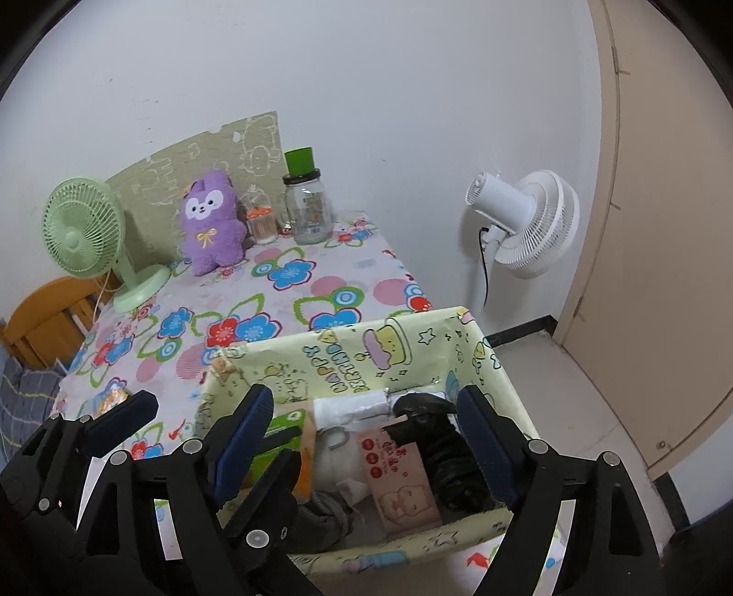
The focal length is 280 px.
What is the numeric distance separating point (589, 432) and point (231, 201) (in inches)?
55.82

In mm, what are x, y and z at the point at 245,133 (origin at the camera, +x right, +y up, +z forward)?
(-260, 395, 487)

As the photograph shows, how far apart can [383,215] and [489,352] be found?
592 mm

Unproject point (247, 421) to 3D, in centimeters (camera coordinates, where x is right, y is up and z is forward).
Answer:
(-4.0, -3.7, 8.7)

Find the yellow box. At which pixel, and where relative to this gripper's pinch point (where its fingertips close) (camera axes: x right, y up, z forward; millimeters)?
(403,353), offset (29, 7, 83)

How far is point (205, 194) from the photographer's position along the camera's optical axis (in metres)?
0.486

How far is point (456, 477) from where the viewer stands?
0.156 metres

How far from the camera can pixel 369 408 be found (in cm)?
20.8

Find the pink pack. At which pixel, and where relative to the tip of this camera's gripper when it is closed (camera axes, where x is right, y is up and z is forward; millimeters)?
[403,481], offset (26, -77, 38)

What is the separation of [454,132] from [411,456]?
28.23 inches

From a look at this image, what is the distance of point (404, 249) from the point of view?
2.513 ft

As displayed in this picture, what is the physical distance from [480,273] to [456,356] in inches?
29.91

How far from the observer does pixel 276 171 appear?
561mm

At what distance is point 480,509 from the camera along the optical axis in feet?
0.455

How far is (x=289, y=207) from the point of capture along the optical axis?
495 millimetres

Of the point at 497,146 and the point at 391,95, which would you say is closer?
the point at 391,95

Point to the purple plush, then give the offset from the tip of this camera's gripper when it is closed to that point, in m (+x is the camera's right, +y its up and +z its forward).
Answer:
(211, 220), offset (-0.304, 0.223, 0.351)

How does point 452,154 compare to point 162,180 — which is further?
point 452,154

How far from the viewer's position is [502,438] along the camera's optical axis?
0.074 meters

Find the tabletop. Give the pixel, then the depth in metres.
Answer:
(293, 293), 0.417 metres

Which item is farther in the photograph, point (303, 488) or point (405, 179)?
point (405, 179)
